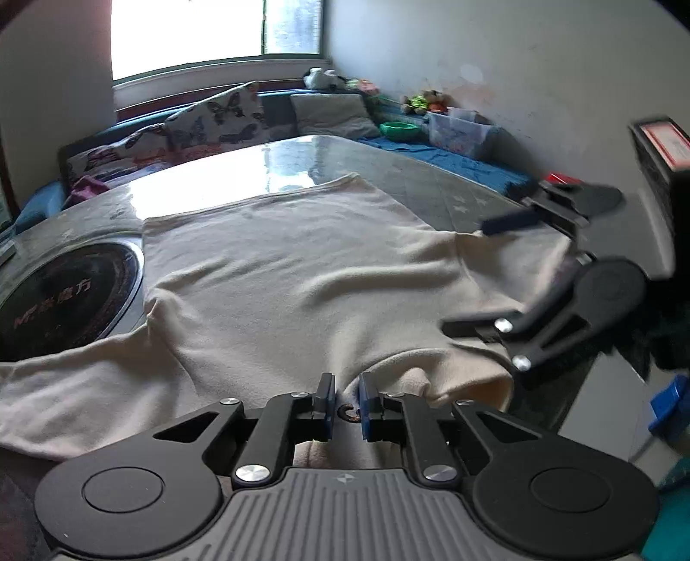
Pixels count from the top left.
The depth of the point at (346, 137) is 1.98 metres.
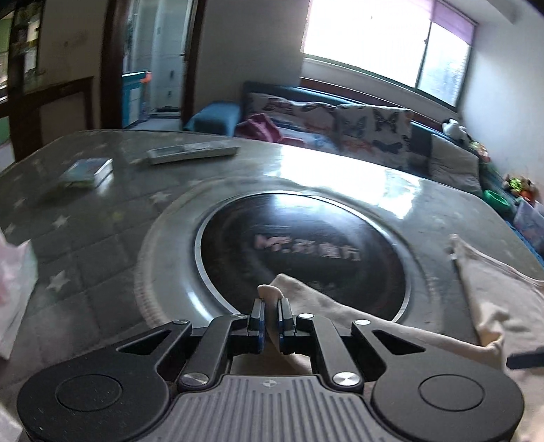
The depth of the point at (245, 270) is 0.23 metres.
